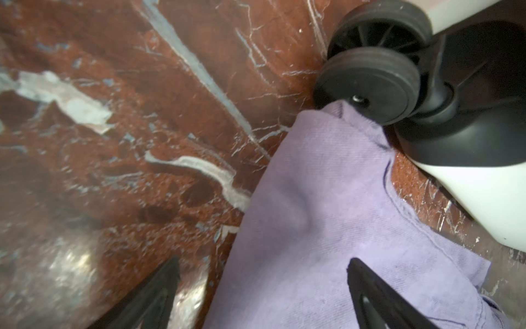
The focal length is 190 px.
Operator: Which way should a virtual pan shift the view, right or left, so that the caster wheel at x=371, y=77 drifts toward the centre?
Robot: right
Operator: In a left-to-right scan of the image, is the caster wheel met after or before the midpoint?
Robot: after
